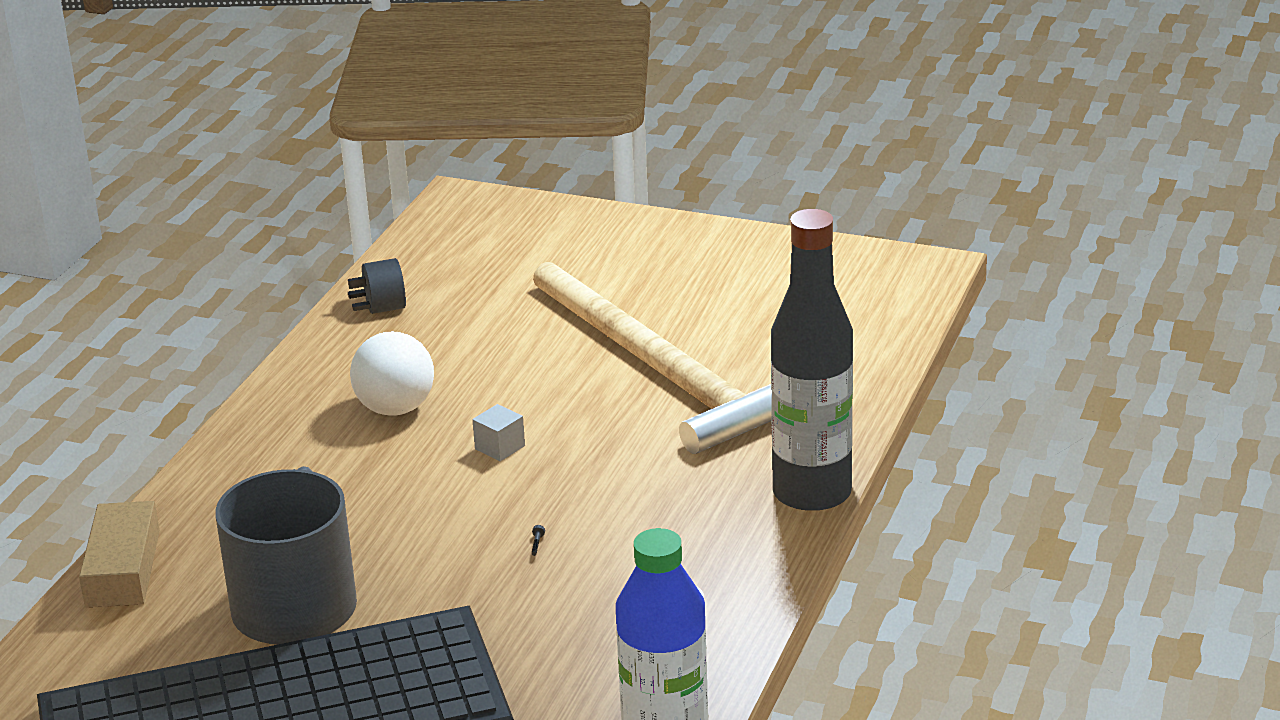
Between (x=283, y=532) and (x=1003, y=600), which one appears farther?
(x=1003, y=600)

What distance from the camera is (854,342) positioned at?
203.0 cm

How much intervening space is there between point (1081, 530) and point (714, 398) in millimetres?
1474

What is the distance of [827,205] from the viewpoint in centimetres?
410.1

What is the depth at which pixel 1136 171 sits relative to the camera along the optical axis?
4163mm

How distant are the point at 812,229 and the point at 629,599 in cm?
32.9

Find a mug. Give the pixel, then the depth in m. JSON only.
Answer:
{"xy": [287, 571], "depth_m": 1.680}

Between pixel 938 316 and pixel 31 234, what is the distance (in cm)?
225.3

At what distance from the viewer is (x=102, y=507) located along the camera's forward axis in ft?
5.953

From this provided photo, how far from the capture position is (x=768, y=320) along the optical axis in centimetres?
206.5

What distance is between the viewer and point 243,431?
1.949m

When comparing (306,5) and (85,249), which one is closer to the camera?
(85,249)

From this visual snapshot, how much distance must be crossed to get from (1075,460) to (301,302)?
1258 mm

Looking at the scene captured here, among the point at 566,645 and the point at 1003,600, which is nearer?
the point at 566,645

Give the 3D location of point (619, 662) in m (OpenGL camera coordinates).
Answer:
(-0.013, -0.193, -1.565)

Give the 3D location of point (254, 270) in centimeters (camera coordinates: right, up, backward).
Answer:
(-62.8, 14.6, -398.4)

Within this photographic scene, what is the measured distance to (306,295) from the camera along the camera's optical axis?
3.908 m

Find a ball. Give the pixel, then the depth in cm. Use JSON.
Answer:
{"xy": [391, 373], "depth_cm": 191.8}

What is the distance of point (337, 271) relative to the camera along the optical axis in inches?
156.32
